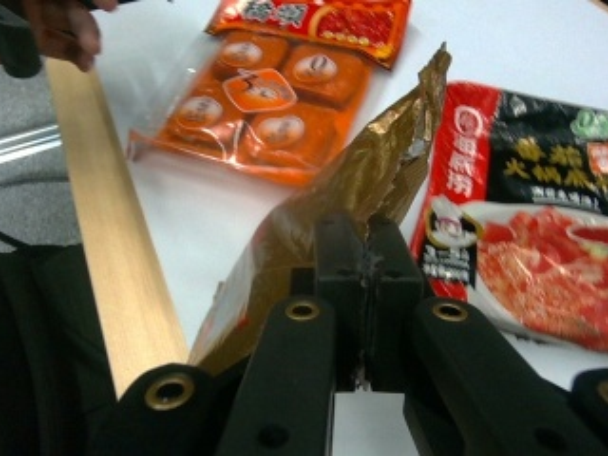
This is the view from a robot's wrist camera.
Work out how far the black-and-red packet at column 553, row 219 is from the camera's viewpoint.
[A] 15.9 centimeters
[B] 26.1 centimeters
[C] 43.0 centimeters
[B]

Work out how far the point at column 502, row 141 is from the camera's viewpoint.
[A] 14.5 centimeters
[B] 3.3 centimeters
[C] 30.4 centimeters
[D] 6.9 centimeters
[C]

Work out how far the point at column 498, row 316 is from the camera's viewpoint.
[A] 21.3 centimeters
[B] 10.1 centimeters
[A]

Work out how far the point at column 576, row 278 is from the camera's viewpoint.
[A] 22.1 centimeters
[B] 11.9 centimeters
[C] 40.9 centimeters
[A]

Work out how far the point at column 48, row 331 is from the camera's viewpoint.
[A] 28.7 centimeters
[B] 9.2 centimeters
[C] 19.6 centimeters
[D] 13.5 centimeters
[A]

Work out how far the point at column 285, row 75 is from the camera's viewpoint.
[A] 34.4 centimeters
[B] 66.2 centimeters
[A]

